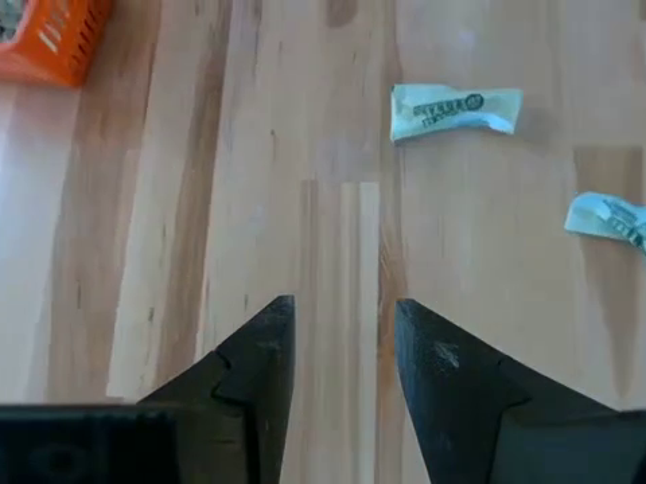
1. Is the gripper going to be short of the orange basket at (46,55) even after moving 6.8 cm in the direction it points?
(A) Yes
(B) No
(A) Yes
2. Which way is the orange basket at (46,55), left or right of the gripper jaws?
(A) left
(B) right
(A) left
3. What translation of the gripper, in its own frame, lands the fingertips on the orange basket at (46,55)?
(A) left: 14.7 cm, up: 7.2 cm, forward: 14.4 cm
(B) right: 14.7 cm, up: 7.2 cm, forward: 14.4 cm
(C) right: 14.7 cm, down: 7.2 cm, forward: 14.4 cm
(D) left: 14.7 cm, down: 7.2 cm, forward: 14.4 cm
(A) left: 14.7 cm, up: 7.2 cm, forward: 14.4 cm
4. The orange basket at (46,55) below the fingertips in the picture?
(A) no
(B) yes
(A) no
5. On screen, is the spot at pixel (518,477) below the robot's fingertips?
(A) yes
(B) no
(A) yes
